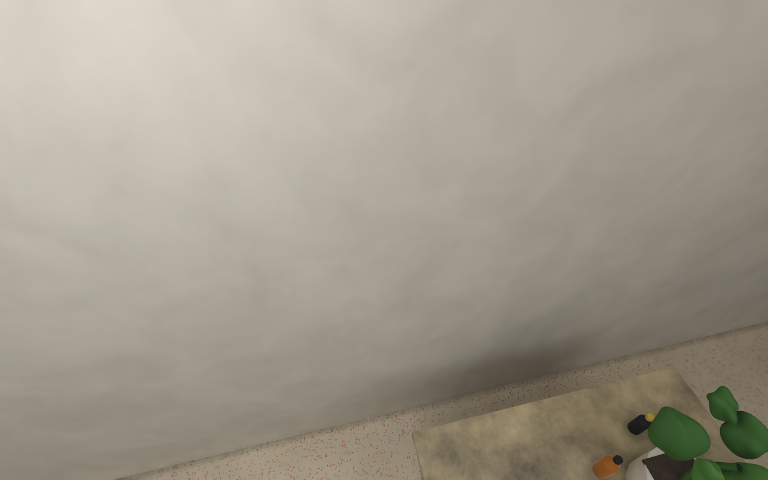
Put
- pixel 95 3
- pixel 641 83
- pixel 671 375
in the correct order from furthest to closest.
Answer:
pixel 671 375
pixel 641 83
pixel 95 3

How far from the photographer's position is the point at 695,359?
9.758ft

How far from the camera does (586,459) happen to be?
176.9 centimetres

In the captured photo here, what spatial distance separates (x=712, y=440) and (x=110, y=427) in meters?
2.887

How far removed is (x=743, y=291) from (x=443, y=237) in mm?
2399

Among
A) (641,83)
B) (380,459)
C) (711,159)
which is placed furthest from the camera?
(380,459)

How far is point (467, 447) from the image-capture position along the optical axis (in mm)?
1813

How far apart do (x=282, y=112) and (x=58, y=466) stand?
253.4cm

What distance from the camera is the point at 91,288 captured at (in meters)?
1.270

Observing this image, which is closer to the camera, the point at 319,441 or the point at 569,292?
the point at 569,292

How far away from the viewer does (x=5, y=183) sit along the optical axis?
95.4cm

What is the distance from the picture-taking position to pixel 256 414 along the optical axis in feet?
7.493

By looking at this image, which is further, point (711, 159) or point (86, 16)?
point (711, 159)

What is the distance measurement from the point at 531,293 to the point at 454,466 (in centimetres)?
87.1

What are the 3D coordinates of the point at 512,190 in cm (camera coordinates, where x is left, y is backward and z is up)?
(-44.5, -137.2, 17.1)

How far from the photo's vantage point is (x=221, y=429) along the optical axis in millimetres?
2330

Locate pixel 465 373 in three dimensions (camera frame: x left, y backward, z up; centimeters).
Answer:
(-52.3, -254.0, -85.6)

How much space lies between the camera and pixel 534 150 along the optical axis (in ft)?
4.125

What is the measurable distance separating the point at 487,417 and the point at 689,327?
1.968m

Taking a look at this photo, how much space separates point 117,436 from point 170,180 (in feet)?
5.901

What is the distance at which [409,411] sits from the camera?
2.774m

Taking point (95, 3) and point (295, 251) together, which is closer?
point (95, 3)

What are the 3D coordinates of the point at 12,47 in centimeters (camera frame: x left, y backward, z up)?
(71.4, -76.1, 37.0)
